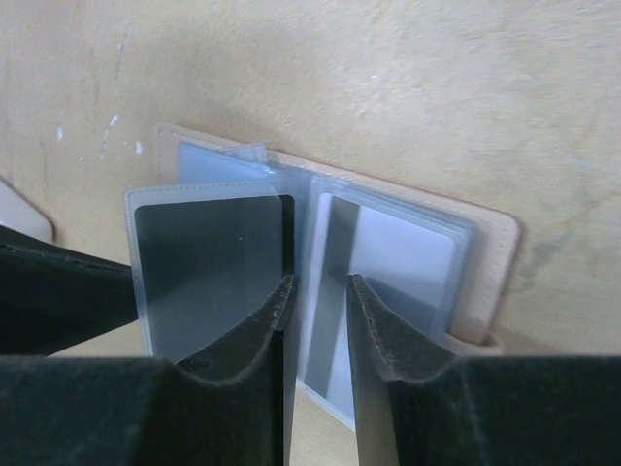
Tell which is farther away: the spot at pixel (520, 150) or the spot at pixel (101, 310). Format: JSON

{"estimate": "spot at pixel (101, 310)"}

The spot at pixel (6, 251) vs the spot at pixel (91, 347), which is nearer the lens? Format: JSON

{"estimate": "spot at pixel (6, 251)"}

Which sits closer to the camera, the spot at pixel (81, 230) or the spot at pixel (325, 87), in this frame? Format: JSON

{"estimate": "spot at pixel (325, 87)"}

i need the depth for the spot at pixel (288, 136)
(in millimetres) Format: JSON

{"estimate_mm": 164}

